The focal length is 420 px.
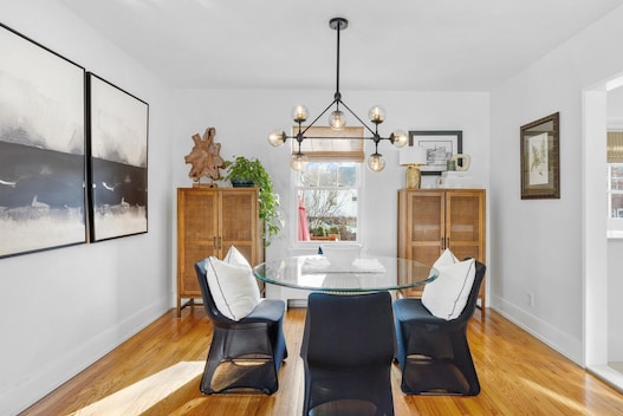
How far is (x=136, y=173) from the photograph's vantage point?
3946 millimetres

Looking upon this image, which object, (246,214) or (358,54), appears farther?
(246,214)

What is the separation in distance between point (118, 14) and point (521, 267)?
4152 millimetres

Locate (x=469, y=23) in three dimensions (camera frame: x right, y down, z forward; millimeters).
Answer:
(1161, -1354, 2968)

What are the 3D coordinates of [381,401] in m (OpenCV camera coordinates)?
(0.36, 0.98, 2.13)

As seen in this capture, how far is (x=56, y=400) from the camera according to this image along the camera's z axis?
8.84ft

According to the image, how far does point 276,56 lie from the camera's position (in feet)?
12.2

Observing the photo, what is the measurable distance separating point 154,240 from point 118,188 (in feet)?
3.31

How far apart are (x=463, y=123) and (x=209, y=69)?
2.97 metres

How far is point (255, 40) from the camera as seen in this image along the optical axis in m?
3.39

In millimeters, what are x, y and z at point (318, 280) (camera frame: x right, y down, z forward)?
(47, 449, 2594)

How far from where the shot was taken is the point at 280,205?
5.00 metres

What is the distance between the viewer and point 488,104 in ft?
16.1

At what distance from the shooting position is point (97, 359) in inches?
131

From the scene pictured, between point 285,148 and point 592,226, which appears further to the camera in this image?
point 285,148

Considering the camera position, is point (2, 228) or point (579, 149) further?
point (579, 149)

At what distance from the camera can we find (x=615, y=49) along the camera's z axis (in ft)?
9.02

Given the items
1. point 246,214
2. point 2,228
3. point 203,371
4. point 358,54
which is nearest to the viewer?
point 2,228

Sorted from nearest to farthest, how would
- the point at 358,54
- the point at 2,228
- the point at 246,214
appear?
the point at 2,228, the point at 358,54, the point at 246,214

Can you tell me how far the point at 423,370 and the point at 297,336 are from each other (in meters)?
1.43

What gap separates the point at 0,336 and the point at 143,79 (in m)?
2.64

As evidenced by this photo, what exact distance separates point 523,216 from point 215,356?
10.4 ft

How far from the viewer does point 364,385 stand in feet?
7.04
